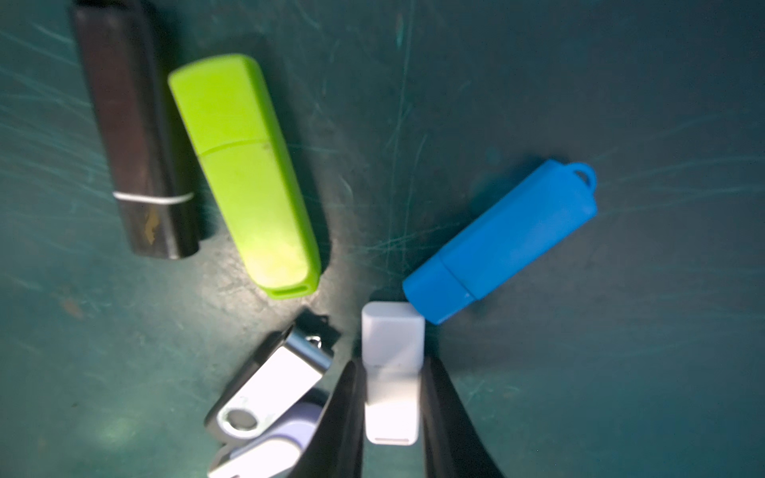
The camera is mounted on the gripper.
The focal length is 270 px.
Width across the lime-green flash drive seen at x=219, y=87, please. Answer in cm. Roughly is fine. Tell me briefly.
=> 2 cm
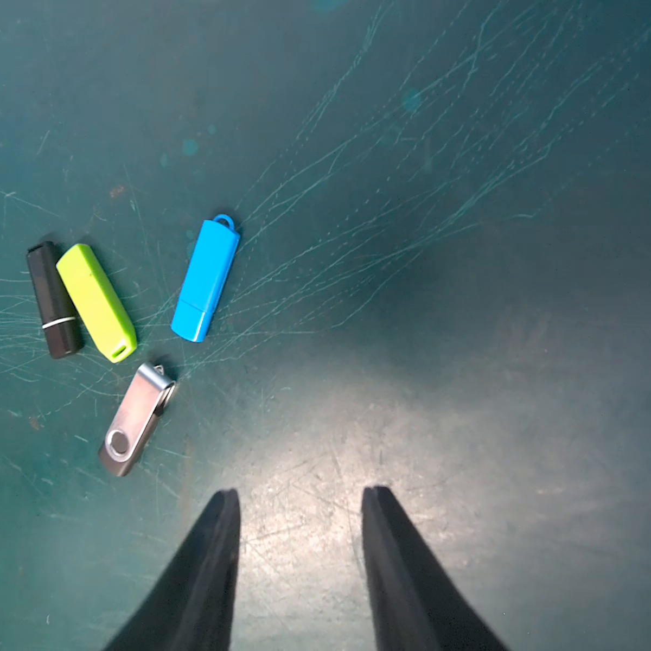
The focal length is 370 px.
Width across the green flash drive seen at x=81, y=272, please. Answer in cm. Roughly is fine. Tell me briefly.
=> 2 cm
